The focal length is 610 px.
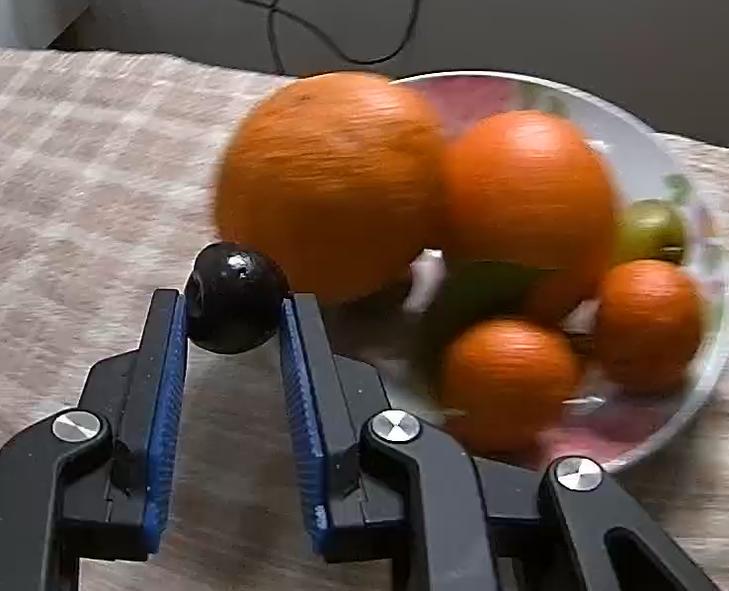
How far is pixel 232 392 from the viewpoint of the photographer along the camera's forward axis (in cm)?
20.7

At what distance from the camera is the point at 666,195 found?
223mm

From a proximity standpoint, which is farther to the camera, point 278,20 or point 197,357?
point 278,20

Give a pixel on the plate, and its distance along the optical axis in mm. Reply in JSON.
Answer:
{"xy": [721, 327], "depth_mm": 182}

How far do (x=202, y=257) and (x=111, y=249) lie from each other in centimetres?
13.5

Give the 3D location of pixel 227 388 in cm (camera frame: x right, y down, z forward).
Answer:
(-4.6, 3.3, 20.7)

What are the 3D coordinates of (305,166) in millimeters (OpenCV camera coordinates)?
(-14, -32, 148)

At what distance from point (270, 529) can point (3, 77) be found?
31.0cm

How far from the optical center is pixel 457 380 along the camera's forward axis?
0.520 feet

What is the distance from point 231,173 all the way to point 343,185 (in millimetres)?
35

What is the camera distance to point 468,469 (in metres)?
0.08

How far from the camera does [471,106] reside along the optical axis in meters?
0.25

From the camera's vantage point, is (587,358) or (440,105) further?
(440,105)

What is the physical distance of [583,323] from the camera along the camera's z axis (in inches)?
7.34

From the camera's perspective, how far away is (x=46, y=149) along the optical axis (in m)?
0.27

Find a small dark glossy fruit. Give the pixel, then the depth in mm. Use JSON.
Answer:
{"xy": [234, 299], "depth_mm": 123}

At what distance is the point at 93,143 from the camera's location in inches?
10.87

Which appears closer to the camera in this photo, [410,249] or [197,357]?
[410,249]

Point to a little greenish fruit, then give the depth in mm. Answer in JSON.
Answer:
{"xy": [652, 230], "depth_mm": 189}

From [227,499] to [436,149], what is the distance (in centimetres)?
12.3
